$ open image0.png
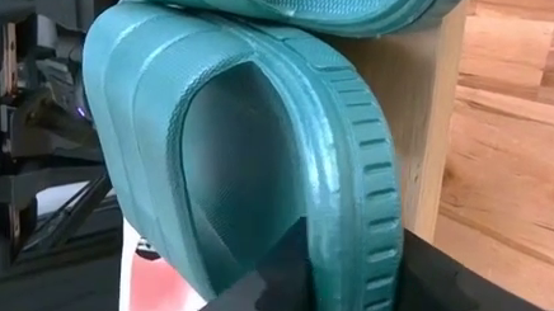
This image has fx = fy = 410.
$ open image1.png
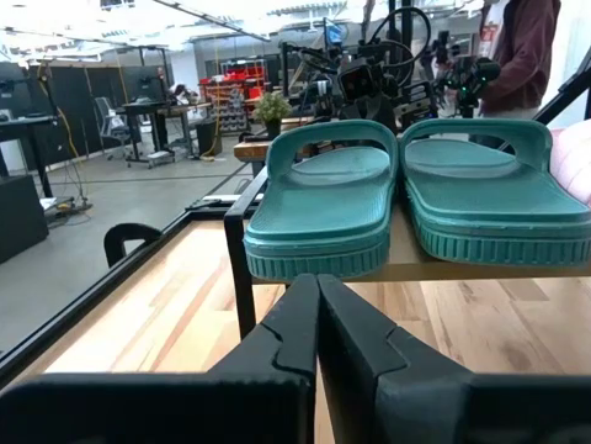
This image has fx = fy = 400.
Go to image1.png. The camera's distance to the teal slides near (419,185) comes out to 25.5 centimetres.
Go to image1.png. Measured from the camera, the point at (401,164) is 29.7 centimetres away.
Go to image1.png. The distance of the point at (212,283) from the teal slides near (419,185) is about 37.3 centimetres.
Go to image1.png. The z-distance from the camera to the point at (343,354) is 7.6 centimetres.
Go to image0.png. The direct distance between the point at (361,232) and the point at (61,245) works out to 66.3 centimetres.
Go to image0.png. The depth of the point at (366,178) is 7.7 centimetres.
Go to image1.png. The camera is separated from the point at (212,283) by 55.4 centimetres.
